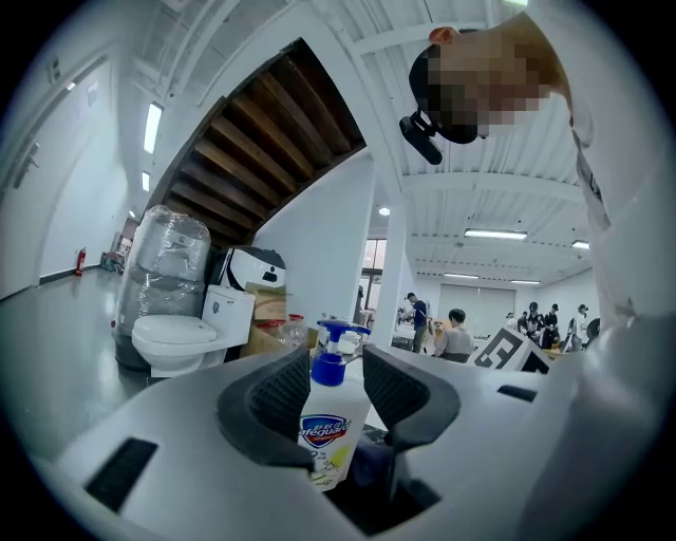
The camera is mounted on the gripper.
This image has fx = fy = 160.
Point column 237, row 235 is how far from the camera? 2.09 m
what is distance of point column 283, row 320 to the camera 1.13 m
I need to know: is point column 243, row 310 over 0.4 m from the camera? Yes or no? Yes
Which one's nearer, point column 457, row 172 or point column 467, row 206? Point column 457, row 172
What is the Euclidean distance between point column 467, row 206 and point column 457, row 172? 0.83 m
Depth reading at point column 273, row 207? 1.94 m
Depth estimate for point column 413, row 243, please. 3.74 m
